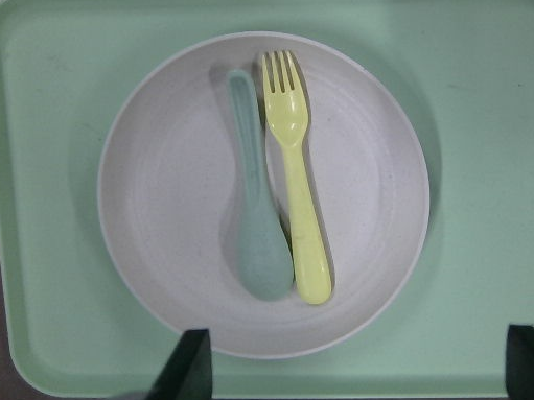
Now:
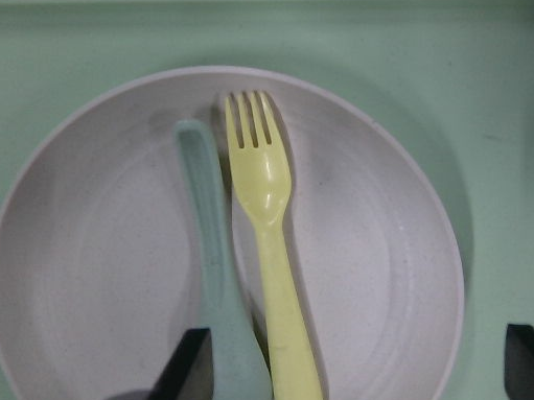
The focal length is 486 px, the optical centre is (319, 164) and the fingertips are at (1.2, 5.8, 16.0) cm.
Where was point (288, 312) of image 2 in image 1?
[305, 211]
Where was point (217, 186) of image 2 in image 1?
[256, 119]
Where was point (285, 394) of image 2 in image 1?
[303, 273]
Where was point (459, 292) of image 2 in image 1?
[426, 199]
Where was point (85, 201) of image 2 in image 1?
[162, 132]
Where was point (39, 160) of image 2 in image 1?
[133, 101]
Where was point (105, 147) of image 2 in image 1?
[177, 92]
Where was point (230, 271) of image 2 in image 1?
[264, 181]
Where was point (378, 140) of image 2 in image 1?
[371, 87]
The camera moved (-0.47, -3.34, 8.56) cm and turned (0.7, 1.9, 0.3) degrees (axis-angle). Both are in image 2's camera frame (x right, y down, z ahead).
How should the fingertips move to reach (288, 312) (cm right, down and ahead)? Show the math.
Match in image 1: (305, 211)
Lens distortion: small
Without the rotation = (305, 211) rotated by (-0.7, -1.9, -0.3) degrees = (289, 217)
Parallax in y = 217 − 312 = -95 px
Pixels from centre = 217 − 164 = 53 px
Depth = (focal length × move down − pixels from centre × move ahead) / parallax = (486 × (-3.34) − 53 × 8.56) / (-95) = (-1623.24 − 453.68) / (-95) = -2076.92 / (-95) = 21.9 cm
Right of the camera = (x − centre x) × depth / focal length = (288 − 319) × 21.9 / 486 = -1.4 cm
Down from the camera = (y − centre y) × depth / focal length = (312 − 164) × 21.9 / 486 = 6.7 cm
From the fingertips = (right, down, depth) − fingertips = (-1.4, 6.7, 21.9) − (1.2, 5.8, 16.0) = (-2.6, 0.9, 5.9) cm
Is that point where the fingertips would close? no
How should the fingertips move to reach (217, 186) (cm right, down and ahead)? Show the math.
Match in image 1: (256, 119)
Lens distortion: small
Without the rotation = (256, 119) rotated by (-0.7, -1.9, -0.3) degrees = (239, 125)
Parallax in y = 125 − 186 = -61 px
Pixels from centre = 125 − 164 = -39 px
Depth = (focal length × move down − pixels from centre × move ahead) / parallax = (486 × (-3.34) − (-39) × 8.56) / (-61) = (-1623.24 − (-333.84)) / (-61) = -1289.4 / (-61) = 21.1 cm
Right of the camera = (x − centre x) × depth / focal length = (217 − 319) × 21.1 / 486 = -4.4 cm
Down from the camera = (y − centre y) × depth / focal length = (186 − 164) × 21.1 / 486 = 1.0 cm
From the fingertips = (right, down, depth) − fingertips = (-4.4, 1.0, 21.1) − (1.2, 5.8, 16.0) = (-5.6, -4.8, 5.1) cm
Is that point where the fingertips would close? no
